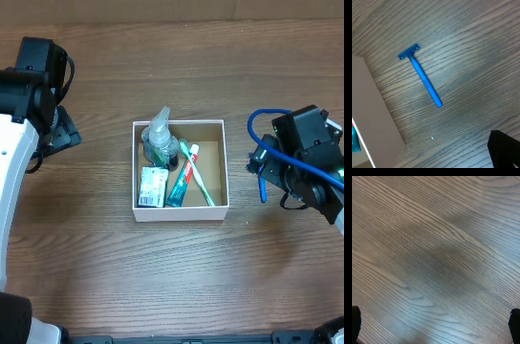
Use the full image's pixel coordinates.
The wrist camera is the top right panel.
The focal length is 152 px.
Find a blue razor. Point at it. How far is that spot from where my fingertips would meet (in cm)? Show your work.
Where the fingertips would meet: pixel (413, 138), depth ~ 9.5 cm
Blue razor: pixel (420, 74), depth ~ 25.2 cm
Ahead = object depth - fingertip depth = 25.2 - 9.5 = 15.7 cm
Right of the fingertips ~ 1.0 cm
Down from the fingertips ~ -5.0 cm
Straight-line distance = sqrt(ahead**2 + right**2 + down**2) = sqrt(15.7**2 + 1.0**2 + (-5.0)**2) = 16.5 cm
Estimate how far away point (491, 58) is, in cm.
24.2
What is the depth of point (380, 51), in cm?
28.5
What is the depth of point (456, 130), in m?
0.258
